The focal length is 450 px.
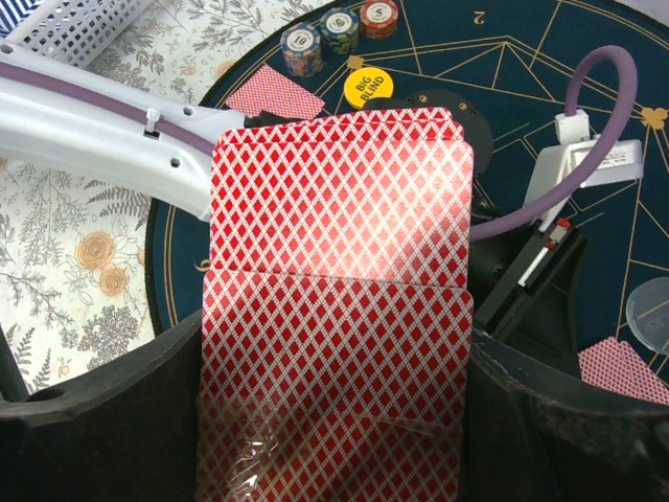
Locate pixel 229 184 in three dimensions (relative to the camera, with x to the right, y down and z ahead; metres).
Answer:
(-0.027, -0.017, 0.115)

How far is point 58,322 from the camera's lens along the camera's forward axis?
425 millimetres

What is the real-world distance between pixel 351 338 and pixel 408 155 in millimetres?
45

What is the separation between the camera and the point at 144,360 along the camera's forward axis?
0.306ft

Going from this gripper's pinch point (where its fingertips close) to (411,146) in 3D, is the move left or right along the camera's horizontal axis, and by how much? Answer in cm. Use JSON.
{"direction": "right", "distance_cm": 2.2}

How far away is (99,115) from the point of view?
0.787ft

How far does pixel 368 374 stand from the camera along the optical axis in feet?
0.337

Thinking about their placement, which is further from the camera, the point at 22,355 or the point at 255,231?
the point at 22,355

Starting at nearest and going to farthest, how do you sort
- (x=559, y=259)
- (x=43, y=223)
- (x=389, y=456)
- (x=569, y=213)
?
(x=389, y=456), (x=559, y=259), (x=569, y=213), (x=43, y=223)

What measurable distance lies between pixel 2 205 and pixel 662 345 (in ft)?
2.088

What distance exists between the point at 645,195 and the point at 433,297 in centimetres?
40.0

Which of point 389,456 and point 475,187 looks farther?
point 475,187

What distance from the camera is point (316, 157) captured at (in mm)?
111

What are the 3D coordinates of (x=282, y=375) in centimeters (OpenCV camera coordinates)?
(-1.2, 2.9, 10.6)

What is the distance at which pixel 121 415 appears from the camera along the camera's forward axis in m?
0.071

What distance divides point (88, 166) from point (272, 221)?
192 mm

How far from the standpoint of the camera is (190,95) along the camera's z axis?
19.41 inches

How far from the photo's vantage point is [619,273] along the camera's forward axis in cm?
38.5

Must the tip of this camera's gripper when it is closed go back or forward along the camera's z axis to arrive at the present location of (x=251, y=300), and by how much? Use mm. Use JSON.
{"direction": "back", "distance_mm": 40}

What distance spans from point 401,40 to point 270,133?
427mm

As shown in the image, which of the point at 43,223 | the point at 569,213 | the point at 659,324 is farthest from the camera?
the point at 43,223

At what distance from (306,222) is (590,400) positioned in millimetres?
68

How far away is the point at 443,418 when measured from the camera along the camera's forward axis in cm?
10.0

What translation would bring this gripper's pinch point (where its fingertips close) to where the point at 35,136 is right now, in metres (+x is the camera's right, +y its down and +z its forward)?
(-0.151, -0.079, 0.080)

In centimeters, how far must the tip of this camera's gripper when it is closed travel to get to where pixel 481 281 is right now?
17.8

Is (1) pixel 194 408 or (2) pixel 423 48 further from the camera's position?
(2) pixel 423 48

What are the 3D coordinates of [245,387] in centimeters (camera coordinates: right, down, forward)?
(-2.1, 3.3, 10.7)
